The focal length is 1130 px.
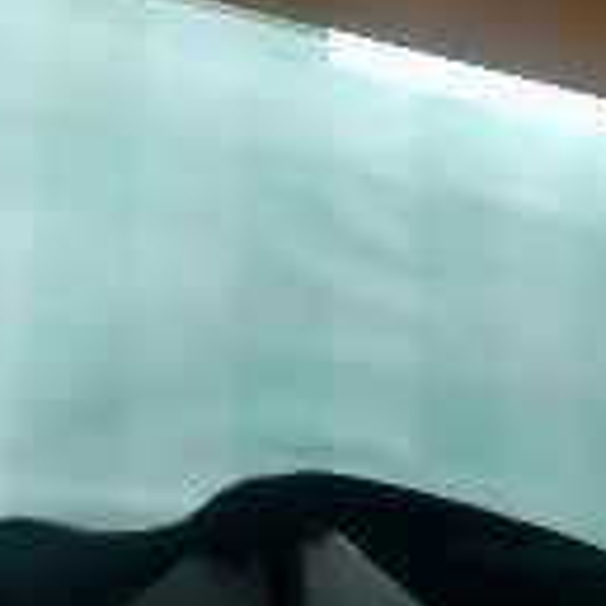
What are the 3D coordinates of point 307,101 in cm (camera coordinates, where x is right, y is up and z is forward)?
(0.2, 8.0, 45.5)

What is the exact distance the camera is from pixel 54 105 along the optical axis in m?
0.413

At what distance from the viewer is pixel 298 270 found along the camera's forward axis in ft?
1.424

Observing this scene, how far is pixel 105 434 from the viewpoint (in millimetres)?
385

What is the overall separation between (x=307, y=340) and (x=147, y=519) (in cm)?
9.2

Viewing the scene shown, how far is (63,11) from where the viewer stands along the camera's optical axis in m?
0.425

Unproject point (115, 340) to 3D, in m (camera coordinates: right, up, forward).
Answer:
(-0.066, -0.013, 0.397)

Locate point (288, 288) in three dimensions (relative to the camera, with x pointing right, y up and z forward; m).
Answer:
(-0.005, 0.005, 0.430)

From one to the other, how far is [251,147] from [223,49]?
41mm

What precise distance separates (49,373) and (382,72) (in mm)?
191

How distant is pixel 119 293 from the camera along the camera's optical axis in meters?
0.402

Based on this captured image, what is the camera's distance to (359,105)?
1.523 feet

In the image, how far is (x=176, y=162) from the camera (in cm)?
42.6

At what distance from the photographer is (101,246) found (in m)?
0.404

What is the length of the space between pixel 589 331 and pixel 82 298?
21.7 cm

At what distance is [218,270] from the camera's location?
0.420 m

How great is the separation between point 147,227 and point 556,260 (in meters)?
0.179

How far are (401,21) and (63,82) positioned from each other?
0.492 feet
